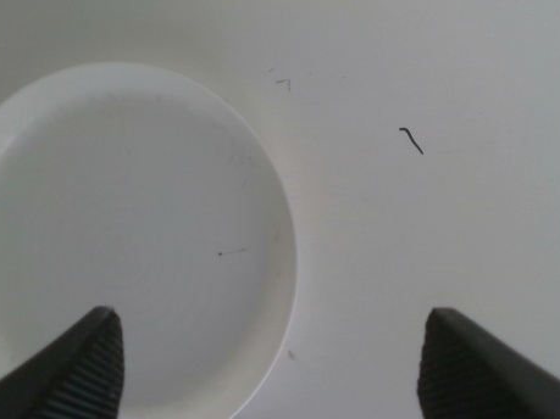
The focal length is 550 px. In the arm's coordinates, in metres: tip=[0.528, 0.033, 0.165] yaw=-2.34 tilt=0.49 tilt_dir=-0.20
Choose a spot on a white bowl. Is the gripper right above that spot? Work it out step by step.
White bowl: pixel (115, 210)
Where the gripper would land: (340, 282)
Offset right in the image ≈ -0.115 m
Offset up in the image ≈ 0.034 m
Image right, in the arm's axes = (cos(yaw), sin(yaw)) = (cos(-2.34), sin(-2.34)) = (-0.696, -0.718)
Image up, in the arm's axes = (-sin(yaw), cos(yaw)) = (0.718, -0.696)
Move = offset right × image right + offset up × image up = -0.115 × (-0.696, -0.718) + 0.034 × (0.718, -0.696) = (0.104, 0.059) m
Goal = tip + move = (0.528, 0.033) + (0.104, 0.059) = (0.632, 0.092) m
Distance to move = √(0.104² + 0.059²) = 0.120 m
Lined up (within 0.02 m)? 0.120 ≥ 0.02, so no
